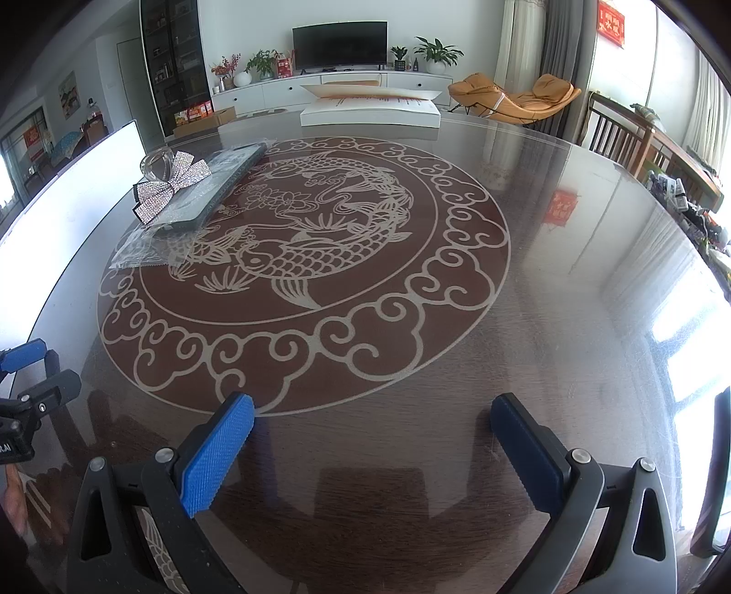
Prompt: What's the z-distance of the flat white box from the camera? [cm]
Response: approximately 33.1 cm

Prompt: Guess how far the bow clip is from the lens. [cm]
Response: approximately 20.0 cm

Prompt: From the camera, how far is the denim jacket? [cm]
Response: I can't tell, because I don't see any denim jacket.

